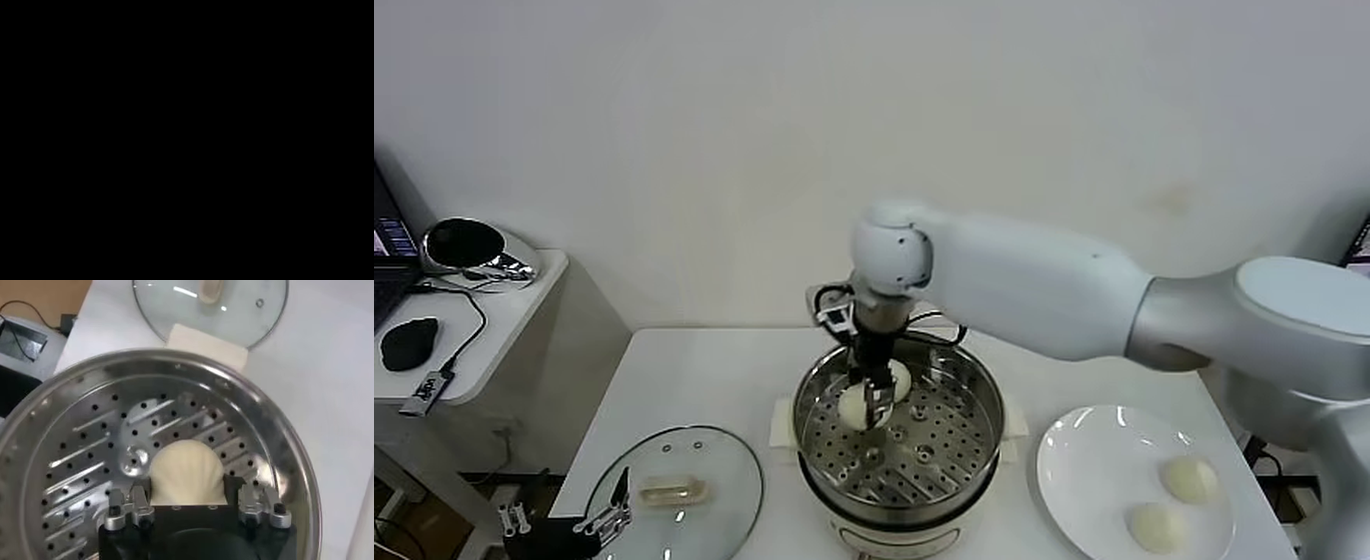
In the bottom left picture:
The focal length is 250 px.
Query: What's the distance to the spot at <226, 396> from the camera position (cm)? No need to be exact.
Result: The distance between the lens and the spot at <226, 396> is 26 cm.
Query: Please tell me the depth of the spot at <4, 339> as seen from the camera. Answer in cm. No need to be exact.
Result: The spot at <4, 339> appears at a camera distance of 93 cm.
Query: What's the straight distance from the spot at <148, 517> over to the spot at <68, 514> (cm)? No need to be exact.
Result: The spot at <68, 514> lies at a distance from the spot at <148, 517> of about 17 cm.
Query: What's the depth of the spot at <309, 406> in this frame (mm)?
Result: Seen from the camera, the spot at <309, 406> lies at a depth of 463 mm.
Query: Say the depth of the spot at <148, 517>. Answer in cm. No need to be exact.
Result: The camera is separated from the spot at <148, 517> by 15 cm.
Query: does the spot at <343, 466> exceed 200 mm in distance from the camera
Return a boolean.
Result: True
